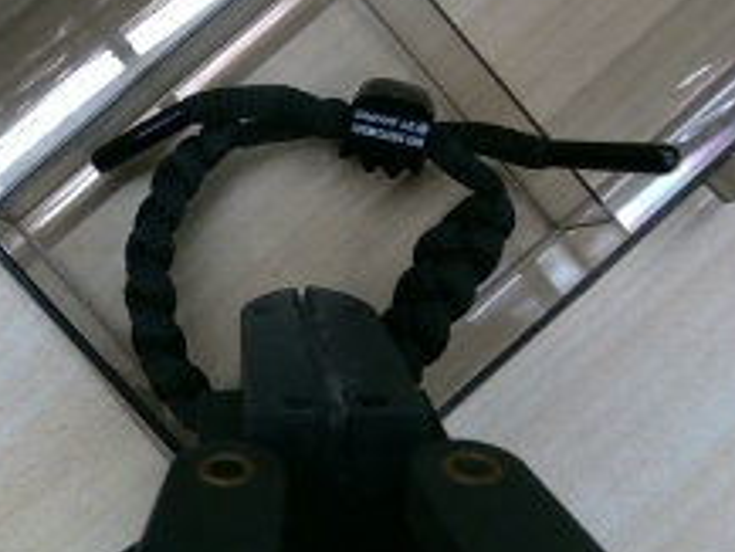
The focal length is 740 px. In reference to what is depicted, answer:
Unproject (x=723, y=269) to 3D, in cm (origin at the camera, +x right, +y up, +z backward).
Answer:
(6.3, 0.1, -14.6)

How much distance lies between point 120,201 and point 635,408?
3.92 inches

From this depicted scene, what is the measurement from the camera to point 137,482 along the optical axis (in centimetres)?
12.4

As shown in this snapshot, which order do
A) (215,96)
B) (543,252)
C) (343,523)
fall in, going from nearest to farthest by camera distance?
(343,523) → (215,96) → (543,252)

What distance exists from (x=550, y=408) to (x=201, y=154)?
0.08 m

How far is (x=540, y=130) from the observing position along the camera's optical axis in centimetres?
14.0

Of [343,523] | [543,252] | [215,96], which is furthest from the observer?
[543,252]

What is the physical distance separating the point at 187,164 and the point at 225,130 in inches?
0.69

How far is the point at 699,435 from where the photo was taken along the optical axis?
144mm

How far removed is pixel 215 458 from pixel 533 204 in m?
0.09

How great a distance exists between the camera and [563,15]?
0.14 metres

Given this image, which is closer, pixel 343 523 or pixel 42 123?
pixel 343 523

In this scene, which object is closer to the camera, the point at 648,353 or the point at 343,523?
the point at 343,523

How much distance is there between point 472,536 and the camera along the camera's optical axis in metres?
0.06

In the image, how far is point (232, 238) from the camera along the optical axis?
5.05 inches

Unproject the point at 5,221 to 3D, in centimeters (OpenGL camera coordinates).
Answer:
(-6.3, 1.0, -12.0)

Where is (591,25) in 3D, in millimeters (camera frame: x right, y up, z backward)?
(40, 46, -143)

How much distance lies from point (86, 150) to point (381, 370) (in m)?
0.07

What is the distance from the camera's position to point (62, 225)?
0.400 ft

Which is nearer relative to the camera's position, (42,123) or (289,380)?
(289,380)

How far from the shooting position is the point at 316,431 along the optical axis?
7.7 centimetres

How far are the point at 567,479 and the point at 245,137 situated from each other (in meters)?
0.08

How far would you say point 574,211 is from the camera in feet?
0.46
